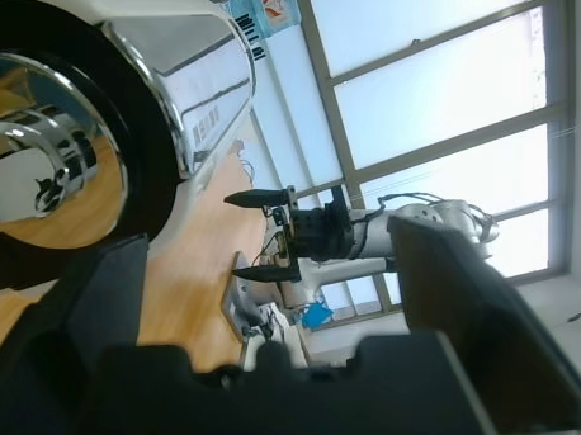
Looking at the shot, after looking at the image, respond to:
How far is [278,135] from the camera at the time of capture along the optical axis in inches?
101.01

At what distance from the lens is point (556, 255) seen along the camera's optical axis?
288.8cm

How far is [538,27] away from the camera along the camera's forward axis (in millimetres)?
2340

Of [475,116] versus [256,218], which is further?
[475,116]

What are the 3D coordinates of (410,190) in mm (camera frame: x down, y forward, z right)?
(-174, 2708, 817)

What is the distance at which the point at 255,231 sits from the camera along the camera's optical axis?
100.4cm

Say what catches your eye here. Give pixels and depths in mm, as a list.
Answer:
- chromed spout [9, 183]: 107 mm

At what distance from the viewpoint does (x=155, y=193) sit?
144mm

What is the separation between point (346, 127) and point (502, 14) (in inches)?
39.27

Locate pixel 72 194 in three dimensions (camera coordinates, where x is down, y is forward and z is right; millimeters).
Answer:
(-8, 123, -73)

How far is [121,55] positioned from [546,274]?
11.368 ft

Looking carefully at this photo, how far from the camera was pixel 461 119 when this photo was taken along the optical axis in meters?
2.53

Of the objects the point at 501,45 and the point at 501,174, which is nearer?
the point at 501,45

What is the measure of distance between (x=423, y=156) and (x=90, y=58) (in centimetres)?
267.8

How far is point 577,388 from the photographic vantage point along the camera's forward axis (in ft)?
0.20

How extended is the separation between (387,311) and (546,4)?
2.12m

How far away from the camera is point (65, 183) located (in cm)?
11.5

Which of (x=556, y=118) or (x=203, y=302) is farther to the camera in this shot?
(x=556, y=118)
